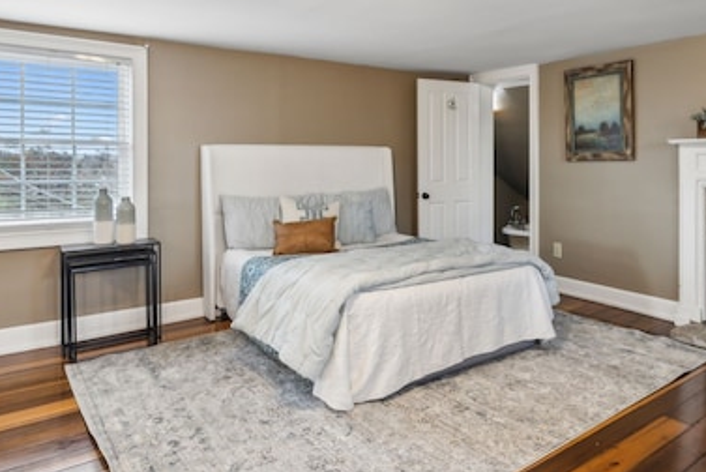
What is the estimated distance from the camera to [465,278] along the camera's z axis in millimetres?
3202

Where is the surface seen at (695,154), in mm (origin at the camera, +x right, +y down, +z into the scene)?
(2529, -594, 3545)

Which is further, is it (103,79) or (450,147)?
(450,147)

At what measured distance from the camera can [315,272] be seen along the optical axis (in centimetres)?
325

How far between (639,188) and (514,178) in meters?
2.71

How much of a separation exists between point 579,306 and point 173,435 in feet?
10.6

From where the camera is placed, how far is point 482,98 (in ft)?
17.6

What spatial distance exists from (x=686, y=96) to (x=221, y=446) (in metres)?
3.83

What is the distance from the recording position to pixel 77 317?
13.9 ft

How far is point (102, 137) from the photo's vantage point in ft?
13.9

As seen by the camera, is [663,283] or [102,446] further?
[663,283]

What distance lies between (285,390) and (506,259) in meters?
1.56

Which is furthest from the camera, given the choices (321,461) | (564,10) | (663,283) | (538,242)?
(538,242)

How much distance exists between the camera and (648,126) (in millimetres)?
3951

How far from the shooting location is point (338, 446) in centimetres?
248

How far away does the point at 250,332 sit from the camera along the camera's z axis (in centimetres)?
361

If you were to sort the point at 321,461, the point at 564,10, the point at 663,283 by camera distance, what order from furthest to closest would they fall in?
1. the point at 663,283
2. the point at 564,10
3. the point at 321,461

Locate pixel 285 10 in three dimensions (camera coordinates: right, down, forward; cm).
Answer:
(-40, -142, 335)

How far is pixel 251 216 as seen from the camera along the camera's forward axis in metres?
4.42

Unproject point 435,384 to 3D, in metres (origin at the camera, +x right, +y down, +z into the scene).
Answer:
(0.48, 0.82, 3.04)

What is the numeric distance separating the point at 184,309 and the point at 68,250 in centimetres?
100

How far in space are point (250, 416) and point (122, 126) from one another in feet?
8.35

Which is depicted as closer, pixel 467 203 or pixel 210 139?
pixel 210 139
